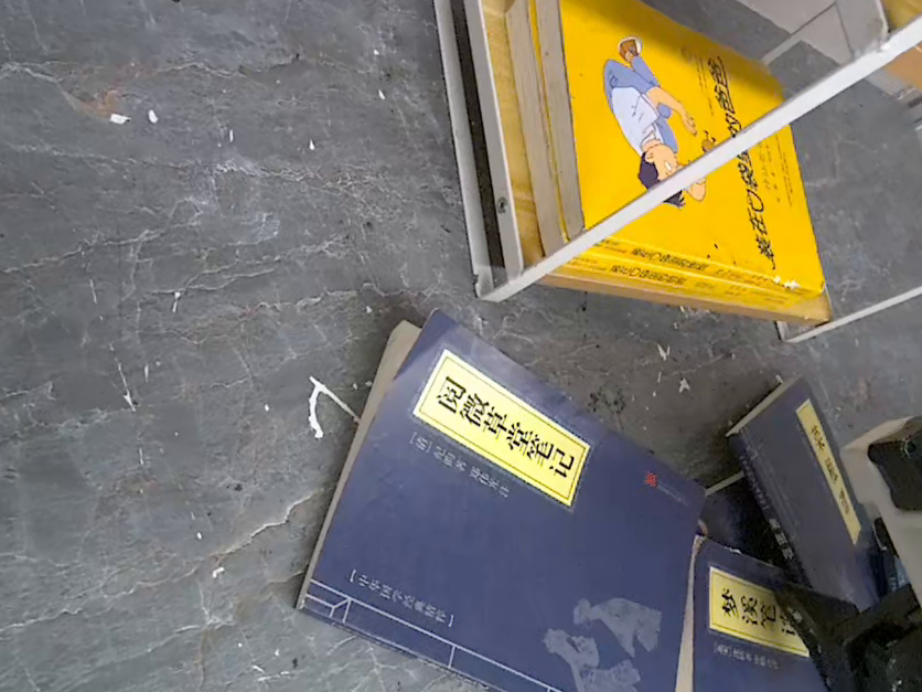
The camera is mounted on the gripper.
Operator: Between the navy book located at [502, 550] and the yellow book located at [650, 95], what's closest to the camera? Tell me briefly.
Robot: The navy book is closer.
Operator: Set the gripper width for the navy book located at [502, 550]: how wide is it? Tell me briefly.
Robot: 13.0 centimetres wide.
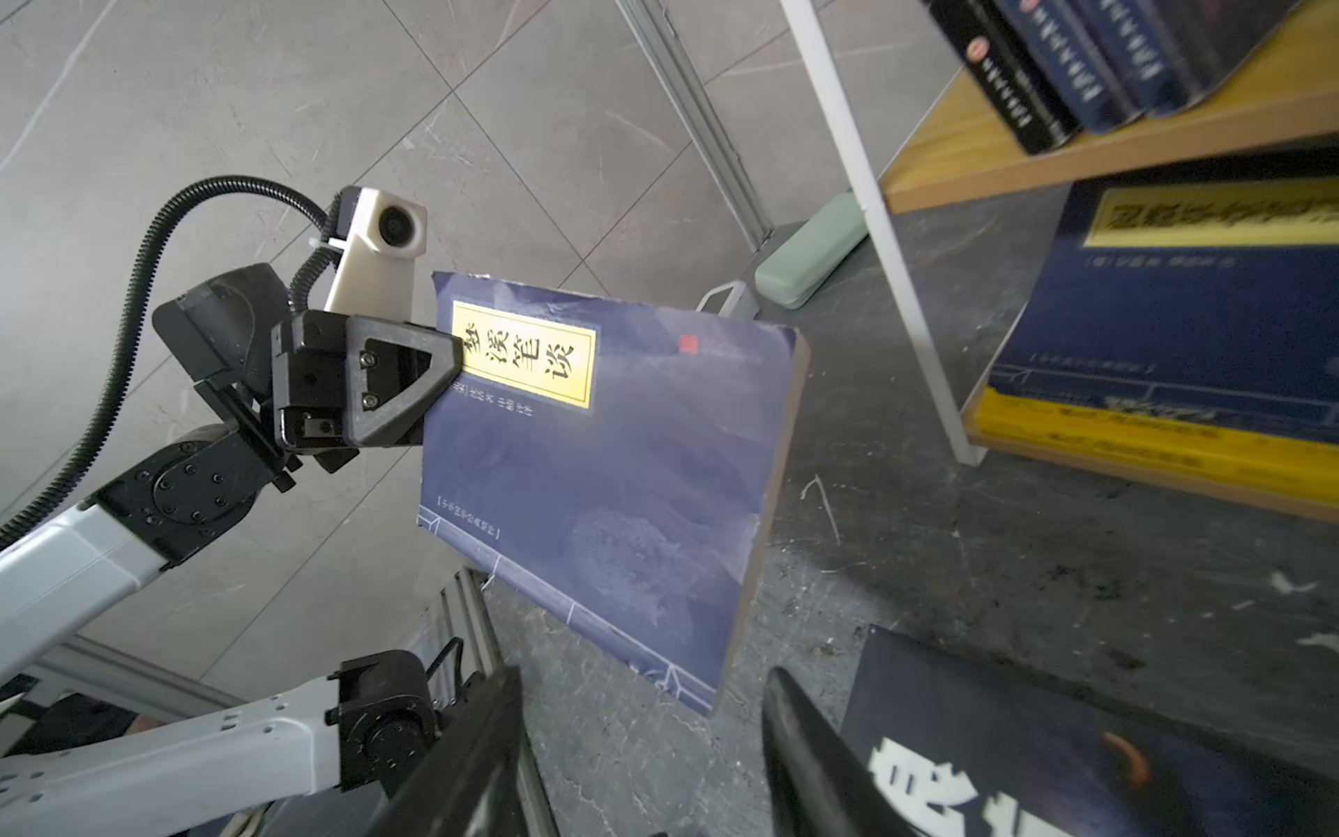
Operator: Between the larger black book located at [997, 59] and the navy book located at [1178, 318], what's closest to the camera? Tell me briefly.
Robot: The larger black book is closer.
Operator: Set the gripper width for the blue book located at [607, 431]: how wide is it? Tell me briefly.
Robot: 12.5 centimetres wide.
